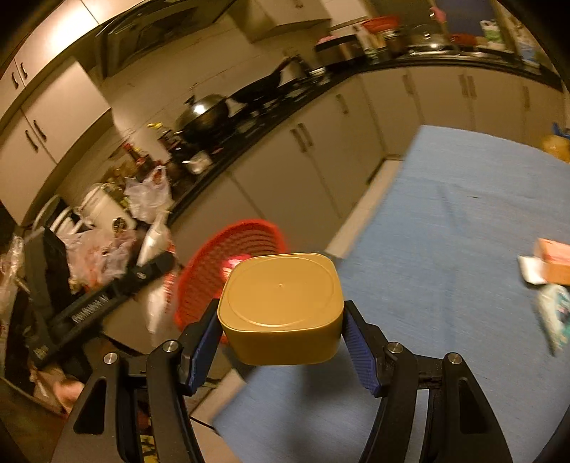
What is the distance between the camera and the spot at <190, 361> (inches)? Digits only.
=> 2.7
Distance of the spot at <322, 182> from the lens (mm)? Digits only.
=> 1088
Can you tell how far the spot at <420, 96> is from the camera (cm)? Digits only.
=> 88.9
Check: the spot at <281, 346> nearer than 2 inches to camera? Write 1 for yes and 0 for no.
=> 0
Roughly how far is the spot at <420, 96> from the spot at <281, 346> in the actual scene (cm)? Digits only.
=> 149.6
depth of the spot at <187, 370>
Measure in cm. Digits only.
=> 6.6
